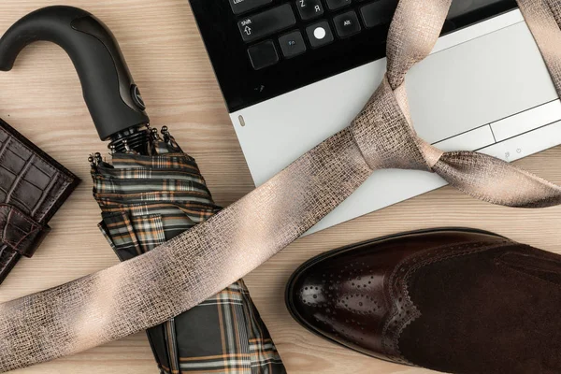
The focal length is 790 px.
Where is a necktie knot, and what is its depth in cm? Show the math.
Position in the image: (390, 135)
Edges: (366, 105), (425, 170)
Apparent size = sqrt((425 - 366)**2 + (170 - 105)**2) = 88 px
Physical size ~ 5.6 cm
Depth = focal length * physical size / apparent size = 790 * 5.6 / 88 = 50.3 cm
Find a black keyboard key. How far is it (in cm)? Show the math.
Position in the image: (266, 22)
Edges: (240, 32), (294, 13)
Apparent size = sqrt((294 - 240)**2 + (32 - 13)**2) = 57 px
Physical size ~ 3.6 cm
Depth = focal length * physical size / apparent size = 790 * 3.6 / 57 = 49.9 cm
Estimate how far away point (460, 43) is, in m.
0.513
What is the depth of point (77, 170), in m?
0.548
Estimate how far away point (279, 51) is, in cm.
50.2
